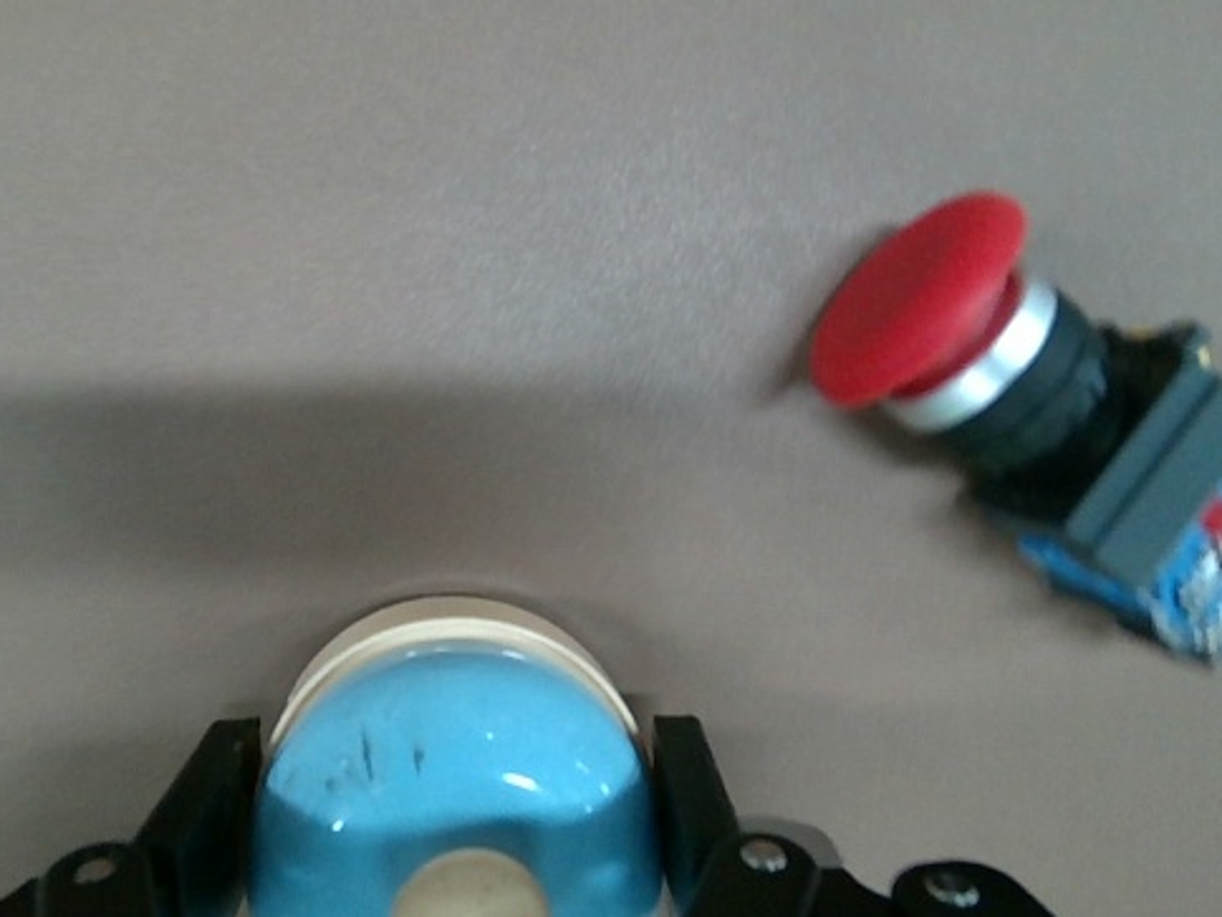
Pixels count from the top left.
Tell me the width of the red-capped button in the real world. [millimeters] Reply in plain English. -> roughly 36mm
